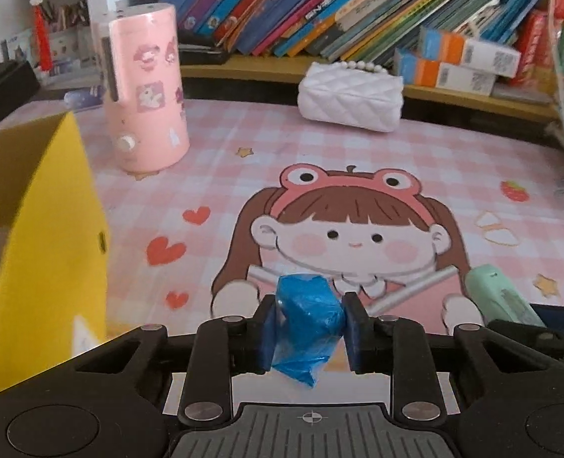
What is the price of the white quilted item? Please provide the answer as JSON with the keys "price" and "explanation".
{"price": null, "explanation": "The price of the white quilted item cannot be determined from the photo."}
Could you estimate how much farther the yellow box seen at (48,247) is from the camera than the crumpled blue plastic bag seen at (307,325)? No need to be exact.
4cm
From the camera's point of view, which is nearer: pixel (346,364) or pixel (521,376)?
Pixel (521,376)
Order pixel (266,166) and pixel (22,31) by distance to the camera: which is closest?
Pixel (266,166)
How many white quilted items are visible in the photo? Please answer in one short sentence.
There is one white quilted item.
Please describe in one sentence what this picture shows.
The picture shows a crumpled blue object near the dark jaws of a gripper, above a surface decorated with a cartoon girl wearing a pink headband, with a yellow object on the left and a white quilted item and a row of colorful books in the background.
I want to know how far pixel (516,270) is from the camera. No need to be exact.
27cm
